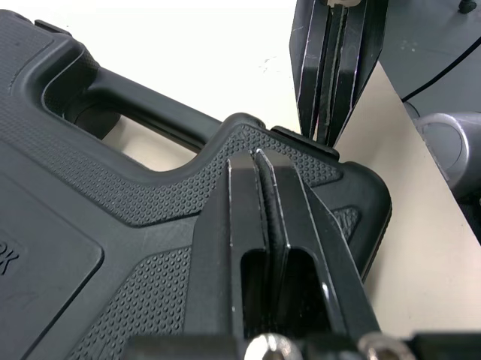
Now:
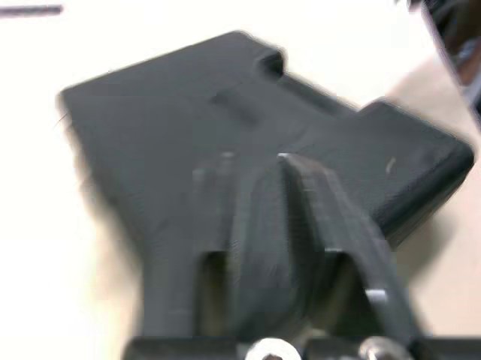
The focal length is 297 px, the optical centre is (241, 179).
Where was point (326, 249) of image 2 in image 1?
on the gripper
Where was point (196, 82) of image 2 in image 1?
out of view
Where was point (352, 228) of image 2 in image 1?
on the gripper
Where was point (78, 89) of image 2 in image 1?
out of view
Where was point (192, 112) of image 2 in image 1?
out of view
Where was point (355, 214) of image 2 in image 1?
on the gripper
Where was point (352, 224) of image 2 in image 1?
on the gripper
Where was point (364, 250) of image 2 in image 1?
on the gripper
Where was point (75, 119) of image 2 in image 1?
out of view
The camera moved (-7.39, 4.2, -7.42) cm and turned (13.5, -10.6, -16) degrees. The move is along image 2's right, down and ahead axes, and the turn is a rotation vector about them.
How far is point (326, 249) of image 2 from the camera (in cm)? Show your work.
Same point in image 1: it moves with the camera, so can't triangulate
Estimated depth ≈ 5.9 cm
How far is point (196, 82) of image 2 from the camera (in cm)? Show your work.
Same point in image 1: out of view, so can't triangulate
Estimated depth ≈ 23.3 cm
